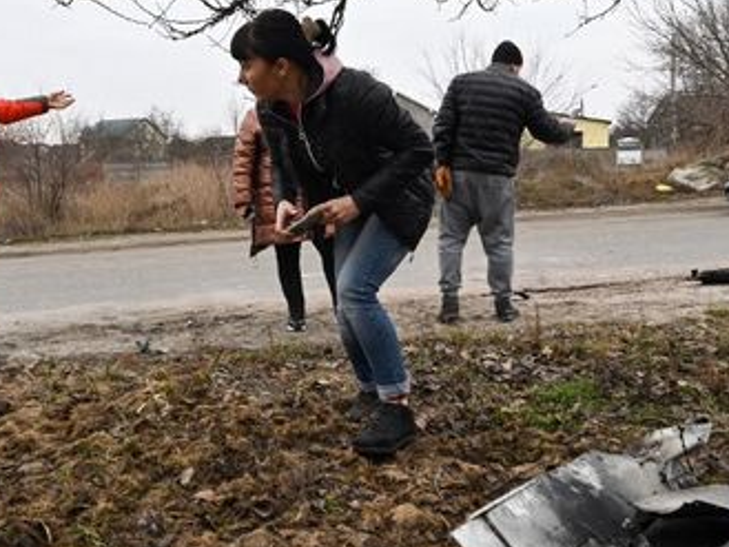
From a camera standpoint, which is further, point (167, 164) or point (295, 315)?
point (167, 164)

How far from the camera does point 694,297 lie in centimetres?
721

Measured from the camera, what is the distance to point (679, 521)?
2.12 metres

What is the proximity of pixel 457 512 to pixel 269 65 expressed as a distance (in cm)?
166

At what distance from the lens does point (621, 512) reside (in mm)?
2365

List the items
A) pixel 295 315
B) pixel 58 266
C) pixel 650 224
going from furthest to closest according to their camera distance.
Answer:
pixel 650 224 → pixel 58 266 → pixel 295 315

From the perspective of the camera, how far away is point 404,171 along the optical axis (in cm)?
332

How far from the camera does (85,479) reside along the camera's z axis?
312 cm

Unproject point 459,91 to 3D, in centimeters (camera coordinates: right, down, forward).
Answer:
(67, -127, 612)

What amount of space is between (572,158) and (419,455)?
62.0 ft

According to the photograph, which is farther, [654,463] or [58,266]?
[58,266]

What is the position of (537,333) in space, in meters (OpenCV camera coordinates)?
(0.99, 0.34, 5.12)

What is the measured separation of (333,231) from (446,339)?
2.17 m

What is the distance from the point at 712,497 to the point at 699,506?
53 millimetres

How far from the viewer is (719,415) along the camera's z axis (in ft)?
12.3

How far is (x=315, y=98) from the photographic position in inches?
129

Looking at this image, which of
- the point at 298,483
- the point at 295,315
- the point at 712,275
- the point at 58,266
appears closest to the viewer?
the point at 298,483

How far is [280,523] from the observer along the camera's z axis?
111 inches

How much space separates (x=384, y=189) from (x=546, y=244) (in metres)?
8.23

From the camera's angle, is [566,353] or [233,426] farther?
[566,353]

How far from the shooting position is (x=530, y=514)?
2.27 metres

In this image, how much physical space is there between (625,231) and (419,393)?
9102 mm

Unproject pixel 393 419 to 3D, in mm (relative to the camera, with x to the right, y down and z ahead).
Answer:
(109, 559, 3414)
